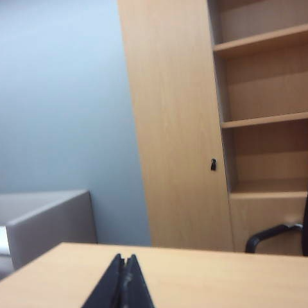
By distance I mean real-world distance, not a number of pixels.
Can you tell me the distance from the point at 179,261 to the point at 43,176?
6.535ft

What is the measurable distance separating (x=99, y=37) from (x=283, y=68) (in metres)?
1.373

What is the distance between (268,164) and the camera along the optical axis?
1.909 m

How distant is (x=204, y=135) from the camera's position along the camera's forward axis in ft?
5.463

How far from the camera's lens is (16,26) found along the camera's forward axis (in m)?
2.496

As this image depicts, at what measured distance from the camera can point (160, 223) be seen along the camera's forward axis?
1.856 meters

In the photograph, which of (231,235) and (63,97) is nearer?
(231,235)

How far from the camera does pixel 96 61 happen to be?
231.9 centimetres

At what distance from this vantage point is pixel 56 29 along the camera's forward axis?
2381 millimetres

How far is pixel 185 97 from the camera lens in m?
1.667

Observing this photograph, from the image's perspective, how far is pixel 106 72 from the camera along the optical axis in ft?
7.581

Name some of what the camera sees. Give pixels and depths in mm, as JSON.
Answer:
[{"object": "grey sofa", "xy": [29, 224], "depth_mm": 1939}]

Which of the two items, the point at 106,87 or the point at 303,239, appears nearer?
the point at 303,239

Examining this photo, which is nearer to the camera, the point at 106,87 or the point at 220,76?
the point at 220,76

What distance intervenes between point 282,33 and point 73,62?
1.591 meters

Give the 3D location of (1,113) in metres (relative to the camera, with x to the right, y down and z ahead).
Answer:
(-1.416, -0.377, 2.712)

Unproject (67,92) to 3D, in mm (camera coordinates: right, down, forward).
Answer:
(-728, -519, 2447)

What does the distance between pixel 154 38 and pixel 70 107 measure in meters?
1.094
